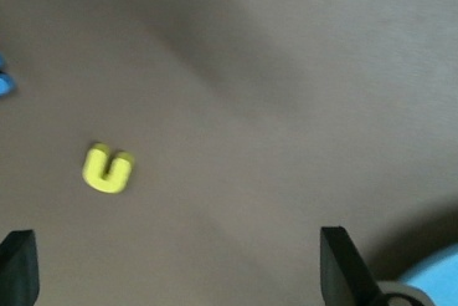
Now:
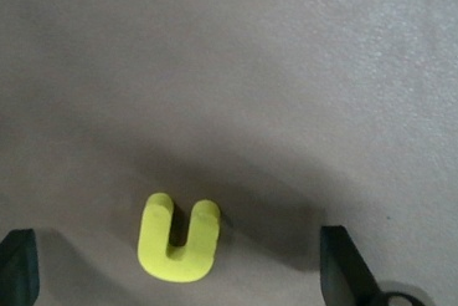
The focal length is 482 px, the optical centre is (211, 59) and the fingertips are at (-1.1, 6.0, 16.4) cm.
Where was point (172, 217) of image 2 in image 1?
[106, 157]
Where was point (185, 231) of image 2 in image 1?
[111, 167]
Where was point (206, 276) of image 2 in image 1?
[120, 192]
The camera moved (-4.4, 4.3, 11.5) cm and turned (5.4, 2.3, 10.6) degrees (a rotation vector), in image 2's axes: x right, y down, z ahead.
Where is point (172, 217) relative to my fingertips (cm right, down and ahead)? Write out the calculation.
In image 1: (106, 157)
Lens distortion: small
Corrected for the turn = (106, 157) rotated by (-5.4, -2.3, -10.6) degrees = (108, 227)
Disparity in x = 108 - 172 = -64 px
Pixels from centre = 108 - 211 = -103 px
Depth = (focal length * move right - pixels from centre * move ahead) / disparity = (482 * (-4.4) - (-103) * 11.5) / (-64) = (-2120.8 - (-1184.5)) / (-64) = -936.3 / (-64) = 14.6 cm
Right of the camera = (x - centre x) * depth / focal length = (172 - 211) * 14.6 / 482 = -1.2 cm
Down from the camera = (y - centre y) * depth / focal length = (217 - 59) * 14.6 / 482 = 4.8 cm
Offset = (right, down, depth) - fingertips = (-1.2, 4.8, 14.6) - (-1.1, 6.0, 16.4) = (-0.1, -1.2, -1.8) cm
If I closed now, would that point be between the fingertips? maybe
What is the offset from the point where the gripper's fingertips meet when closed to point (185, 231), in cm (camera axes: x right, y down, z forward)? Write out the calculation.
In image 1: (111, 167)
Lens distortion: small
Corrected for the turn = (111, 167) rotated by (-5.4, -2.3, -10.6) degrees = (114, 236)
Disparity in x = 114 - 185 = -71 px
Pixels from centre = 114 - 211 = -97 px
Depth = (focal length * move right - pixels from centre * move ahead) / disparity = (482 * (-4.4) - (-97) * 11.5) / (-71) = (-2120.8 - (-1115.5)) / (-71) = -1005.3 / (-71) = 14.2 cm
Right of the camera = (x - centre x) * depth / focal length = (185 - 211) * 14.2 / 482 = -0.8 cm
Down from the camera = (y - centre y) * depth / focal length = (231 - 59) * 14.2 / 482 = 5.1 cm
Offset = (right, down, depth) - fingertips = (-0.8, 5.1, 14.2) - (-1.1, 6.0, 16.4) = (0.3, -0.9, -2.2) cm
If I closed now, would that point be between the fingertips? maybe
